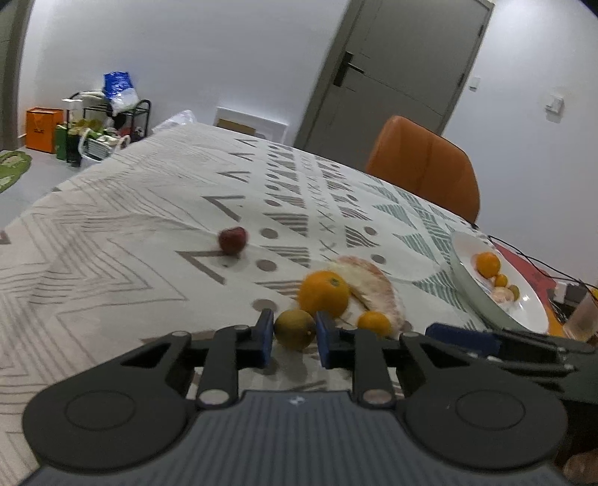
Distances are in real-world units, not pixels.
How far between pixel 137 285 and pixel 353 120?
170.0cm

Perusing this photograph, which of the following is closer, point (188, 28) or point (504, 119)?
point (504, 119)

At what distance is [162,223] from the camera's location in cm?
22.5

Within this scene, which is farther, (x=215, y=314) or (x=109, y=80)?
(x=109, y=80)

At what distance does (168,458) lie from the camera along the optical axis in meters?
0.037

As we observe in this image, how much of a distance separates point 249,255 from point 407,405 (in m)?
0.198

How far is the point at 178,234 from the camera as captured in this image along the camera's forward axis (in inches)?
8.72

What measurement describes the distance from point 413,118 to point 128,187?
1779mm

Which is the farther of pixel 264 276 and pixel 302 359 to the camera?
pixel 264 276

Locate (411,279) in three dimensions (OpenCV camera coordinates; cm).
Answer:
(12.9, 3.4, 29.2)

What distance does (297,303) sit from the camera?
0.211m

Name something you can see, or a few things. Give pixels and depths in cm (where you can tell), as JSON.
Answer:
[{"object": "white plate", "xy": [471, 288], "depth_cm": 27.7}, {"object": "small tangerine", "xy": [375, 323]}, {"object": "patterned tablecloth", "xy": [112, 239], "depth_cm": 18.8}, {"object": "dull green-brown round fruit", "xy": [294, 329], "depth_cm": 13.1}, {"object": "small dark red fruit", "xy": [233, 240], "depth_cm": 22.0}]

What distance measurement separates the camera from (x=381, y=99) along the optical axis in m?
1.491

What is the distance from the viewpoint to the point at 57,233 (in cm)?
16.5

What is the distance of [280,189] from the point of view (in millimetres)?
350

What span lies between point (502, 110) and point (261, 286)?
1580 millimetres

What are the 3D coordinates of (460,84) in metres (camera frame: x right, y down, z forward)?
(1.086, -1.097, 1.364)

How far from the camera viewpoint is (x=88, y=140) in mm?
1207
